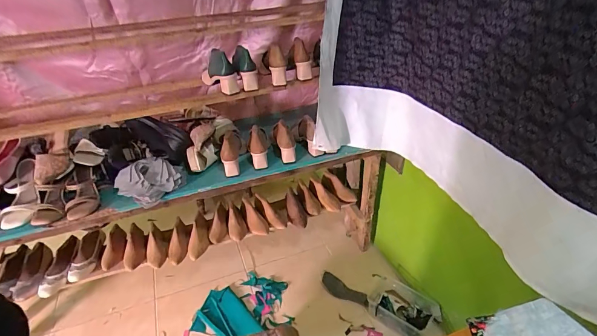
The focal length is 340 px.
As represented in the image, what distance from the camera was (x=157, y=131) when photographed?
1193 millimetres

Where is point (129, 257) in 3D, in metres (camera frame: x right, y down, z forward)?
(-0.689, 0.363, 1.390)

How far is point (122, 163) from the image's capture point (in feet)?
3.82

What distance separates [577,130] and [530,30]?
24.5 cm

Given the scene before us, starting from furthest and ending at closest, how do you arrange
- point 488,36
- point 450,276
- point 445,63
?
point 450,276, point 445,63, point 488,36

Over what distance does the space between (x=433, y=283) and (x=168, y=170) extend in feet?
3.65

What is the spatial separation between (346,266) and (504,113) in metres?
1.00

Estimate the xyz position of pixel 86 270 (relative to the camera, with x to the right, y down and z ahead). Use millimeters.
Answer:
(-808, 392, 1305)

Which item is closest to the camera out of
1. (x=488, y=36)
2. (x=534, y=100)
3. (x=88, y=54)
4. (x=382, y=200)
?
(x=534, y=100)

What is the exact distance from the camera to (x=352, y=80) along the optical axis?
1258 mm

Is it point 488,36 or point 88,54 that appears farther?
point 88,54

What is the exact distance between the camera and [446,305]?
1329 mm

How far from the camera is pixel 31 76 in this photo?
118.3cm

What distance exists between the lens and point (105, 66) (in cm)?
125.0

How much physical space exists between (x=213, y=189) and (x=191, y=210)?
1.618ft

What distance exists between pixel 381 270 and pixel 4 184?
1.42 metres

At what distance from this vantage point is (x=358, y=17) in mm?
1152

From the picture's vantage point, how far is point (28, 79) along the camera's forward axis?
117.5 cm

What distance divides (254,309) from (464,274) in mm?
854

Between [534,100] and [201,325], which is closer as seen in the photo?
[534,100]

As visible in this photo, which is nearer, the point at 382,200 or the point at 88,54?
the point at 88,54

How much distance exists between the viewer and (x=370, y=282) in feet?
4.93

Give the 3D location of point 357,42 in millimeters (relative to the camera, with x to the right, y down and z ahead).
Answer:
(209, -443, 1211)
